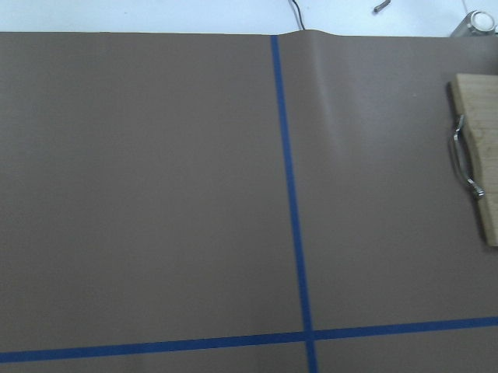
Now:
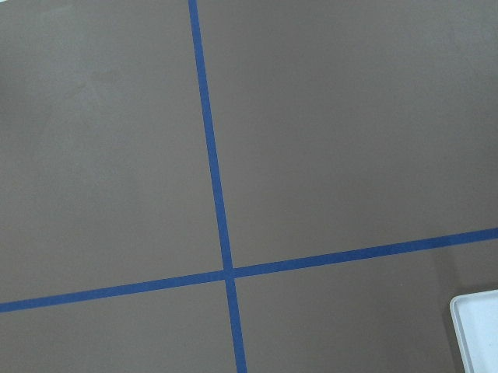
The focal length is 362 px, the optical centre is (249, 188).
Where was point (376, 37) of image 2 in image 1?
[126, 148]
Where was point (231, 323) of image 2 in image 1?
out of view
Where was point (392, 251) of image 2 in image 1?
[83, 354]
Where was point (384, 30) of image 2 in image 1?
[135, 143]
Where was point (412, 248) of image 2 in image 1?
[103, 353]
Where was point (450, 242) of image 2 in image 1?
[138, 350]
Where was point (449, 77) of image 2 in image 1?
[178, 195]
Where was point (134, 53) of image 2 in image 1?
out of view
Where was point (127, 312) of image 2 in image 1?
out of view
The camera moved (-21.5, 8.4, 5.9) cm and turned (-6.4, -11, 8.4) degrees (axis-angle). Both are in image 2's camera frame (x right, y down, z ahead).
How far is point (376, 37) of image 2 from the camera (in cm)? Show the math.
Match in image 1: (126, 148)
Lens distortion: small
With the camera's turn undone = (126, 148) rotated by (6.4, 11, -8.4) degrees = (191, 122)
Disparity in x = 191 - 376 = -185 px
Pixels from centre = 191 - 249 = -58 px
Depth = (focal length · move right - pixels from centre · move ahead) / disparity = (362 · (-21.5) - (-58) · 5.9) / (-185) = (-7783 - (-342.2)) / (-185) = -7440.8 / (-185) = 40.2 cm
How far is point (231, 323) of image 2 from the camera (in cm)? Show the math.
Match in image 1: out of view, so can't triangulate
Depth ≈ 37.1 cm
